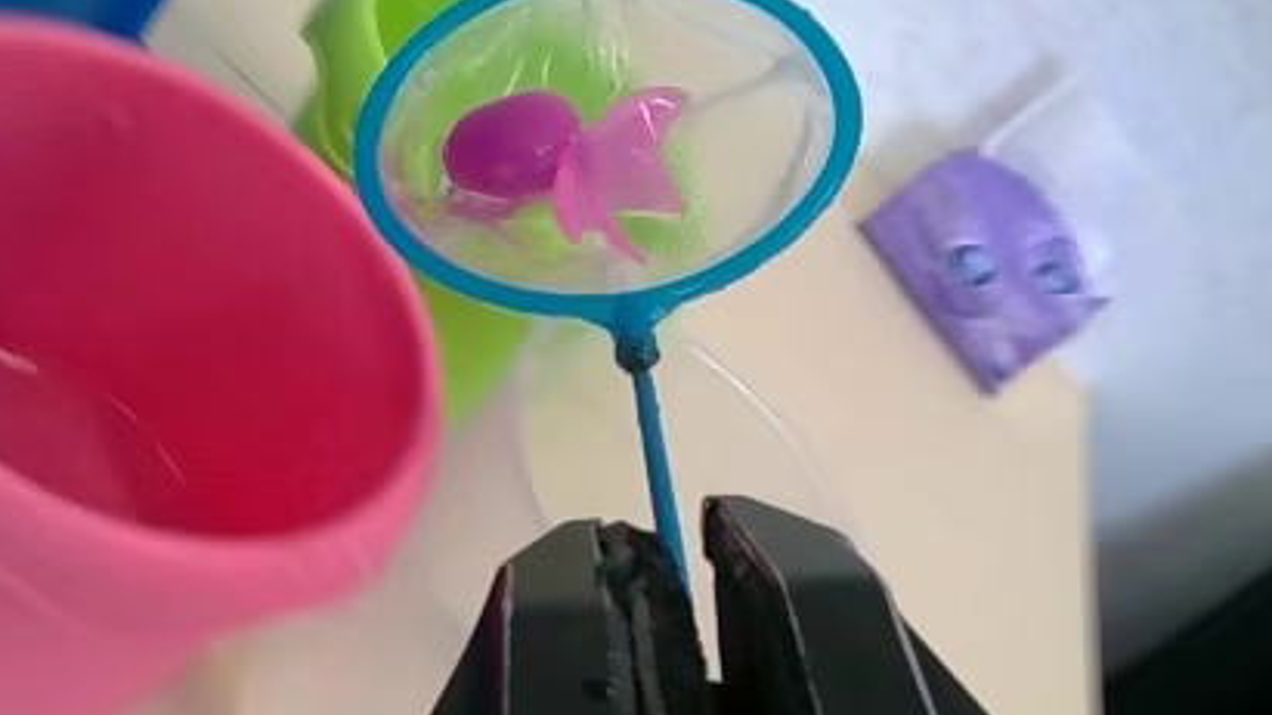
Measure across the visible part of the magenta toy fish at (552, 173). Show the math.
Actual size ~ 3.6 cm
Edges: (447, 173), (670, 173)
Size in pixels = 670 - 447 = 223 px
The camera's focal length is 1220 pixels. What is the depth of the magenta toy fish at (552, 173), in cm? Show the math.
Depth = focal length * actual size / size in pixels = 1220 * 3.6 / 223 = 19.7 cm
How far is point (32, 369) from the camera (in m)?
0.264
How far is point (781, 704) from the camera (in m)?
0.068
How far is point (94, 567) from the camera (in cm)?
17.8
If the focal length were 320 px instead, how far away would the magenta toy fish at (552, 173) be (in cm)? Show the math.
Depth = focal length * actual size / size in pixels = 320 * 3.6 / 223 = 5.2 cm
